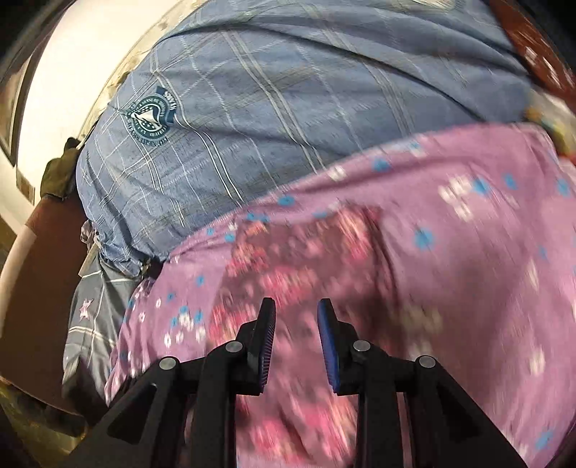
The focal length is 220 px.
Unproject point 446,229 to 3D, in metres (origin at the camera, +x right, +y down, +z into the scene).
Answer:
(0.169, -0.019, 0.199)

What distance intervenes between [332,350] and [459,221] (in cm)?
21.6

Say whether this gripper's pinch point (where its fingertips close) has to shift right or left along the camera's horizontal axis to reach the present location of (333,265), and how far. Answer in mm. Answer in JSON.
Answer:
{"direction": "right", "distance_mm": 40}

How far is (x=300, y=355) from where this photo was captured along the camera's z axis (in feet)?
0.567

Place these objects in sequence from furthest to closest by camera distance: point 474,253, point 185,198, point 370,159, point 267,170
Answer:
point 185,198 > point 267,170 > point 370,159 > point 474,253

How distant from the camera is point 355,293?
18.1 centimetres

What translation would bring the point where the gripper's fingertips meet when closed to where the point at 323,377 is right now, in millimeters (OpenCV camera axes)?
(25, 70, 27)

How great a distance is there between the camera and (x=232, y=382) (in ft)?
0.212

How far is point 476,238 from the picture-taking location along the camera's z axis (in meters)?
0.168

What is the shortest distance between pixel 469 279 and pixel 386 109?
0.238 meters

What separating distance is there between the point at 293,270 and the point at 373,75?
27.8 centimetres

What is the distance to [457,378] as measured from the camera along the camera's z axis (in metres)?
0.119

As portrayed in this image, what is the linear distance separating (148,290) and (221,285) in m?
0.370

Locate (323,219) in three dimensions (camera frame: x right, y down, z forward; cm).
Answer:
(3.7, -3.1, 25.4)

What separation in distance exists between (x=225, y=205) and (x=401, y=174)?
299 millimetres

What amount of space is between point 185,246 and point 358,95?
43.7 cm

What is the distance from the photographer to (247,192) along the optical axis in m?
0.368

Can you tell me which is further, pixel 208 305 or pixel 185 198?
pixel 185 198

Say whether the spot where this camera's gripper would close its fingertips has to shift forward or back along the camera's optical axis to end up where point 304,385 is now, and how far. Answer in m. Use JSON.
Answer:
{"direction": "forward", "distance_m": 0.027}

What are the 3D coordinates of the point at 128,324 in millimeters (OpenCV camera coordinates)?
(-413, 199, 423)

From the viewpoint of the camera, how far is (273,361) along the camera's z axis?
172 millimetres

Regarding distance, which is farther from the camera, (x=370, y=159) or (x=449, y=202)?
(x=370, y=159)

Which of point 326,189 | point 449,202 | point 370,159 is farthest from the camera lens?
point 326,189

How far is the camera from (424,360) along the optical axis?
0.212 ft

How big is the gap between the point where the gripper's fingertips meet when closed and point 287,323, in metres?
0.072

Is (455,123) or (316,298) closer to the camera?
(316,298)

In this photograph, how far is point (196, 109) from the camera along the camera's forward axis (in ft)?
0.957
